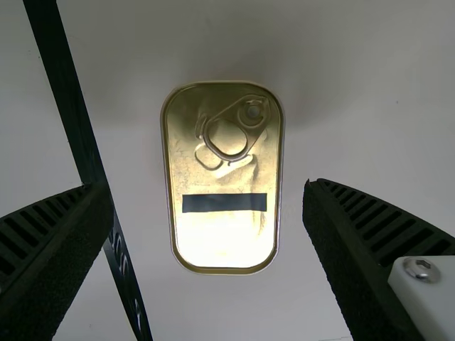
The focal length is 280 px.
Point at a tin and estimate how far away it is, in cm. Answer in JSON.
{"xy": [224, 237], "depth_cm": 14.8}
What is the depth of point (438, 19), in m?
0.153
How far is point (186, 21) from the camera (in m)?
0.157
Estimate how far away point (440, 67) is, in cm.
16.1
